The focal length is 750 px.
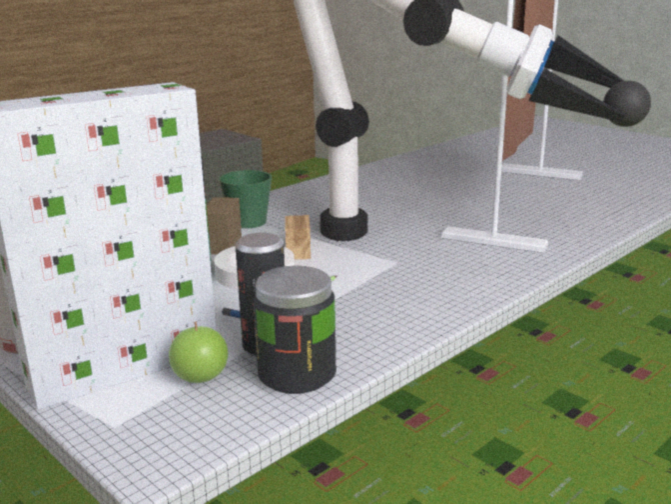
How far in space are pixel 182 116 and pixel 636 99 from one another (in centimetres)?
53.8

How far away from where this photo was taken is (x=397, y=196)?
4.510ft

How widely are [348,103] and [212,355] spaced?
0.49m

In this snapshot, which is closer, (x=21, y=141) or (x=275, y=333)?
(x=21, y=141)

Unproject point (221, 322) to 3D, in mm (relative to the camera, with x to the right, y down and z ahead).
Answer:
(-141, 87, 926)

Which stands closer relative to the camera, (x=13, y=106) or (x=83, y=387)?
(x=13, y=106)

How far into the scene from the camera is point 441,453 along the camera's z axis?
206.1cm

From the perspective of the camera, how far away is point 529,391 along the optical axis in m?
2.33

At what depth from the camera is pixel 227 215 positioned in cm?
110.2

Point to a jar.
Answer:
(295, 329)

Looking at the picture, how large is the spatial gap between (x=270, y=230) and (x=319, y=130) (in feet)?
0.64

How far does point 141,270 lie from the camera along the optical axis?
0.77 meters

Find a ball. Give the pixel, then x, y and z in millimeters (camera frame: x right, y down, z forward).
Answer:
(629,102), at (355, -180, 891)

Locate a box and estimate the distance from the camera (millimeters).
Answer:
(223,223), 1107 millimeters

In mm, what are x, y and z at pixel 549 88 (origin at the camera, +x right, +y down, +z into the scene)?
(259, -197, 893)

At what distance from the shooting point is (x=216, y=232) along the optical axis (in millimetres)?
1114

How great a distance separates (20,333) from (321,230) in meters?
0.55

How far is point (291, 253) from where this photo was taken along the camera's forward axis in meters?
1.07

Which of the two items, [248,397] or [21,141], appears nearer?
[21,141]

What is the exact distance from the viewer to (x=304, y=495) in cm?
191.7
